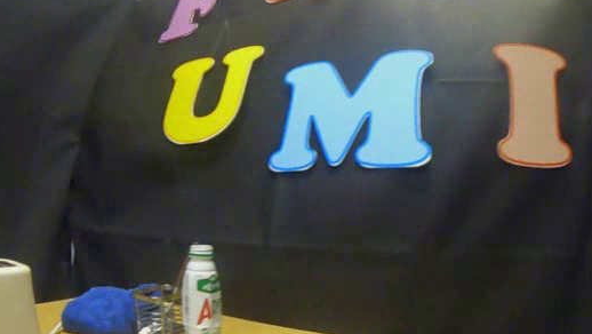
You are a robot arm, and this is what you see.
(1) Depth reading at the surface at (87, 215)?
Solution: Estimated at 1162 millimeters.
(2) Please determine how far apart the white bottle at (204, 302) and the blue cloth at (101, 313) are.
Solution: Around 234 millimeters.
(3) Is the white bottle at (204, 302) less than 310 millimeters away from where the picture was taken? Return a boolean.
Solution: false
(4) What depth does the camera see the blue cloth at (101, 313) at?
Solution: Maybe 584 millimeters.
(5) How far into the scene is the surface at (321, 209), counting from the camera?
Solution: The camera is 762 millimeters from the surface at (321, 209).
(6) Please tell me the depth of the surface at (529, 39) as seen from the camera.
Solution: 679 millimeters, roughly.
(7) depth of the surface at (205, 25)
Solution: The surface at (205, 25) sits about 1174 millimeters away.
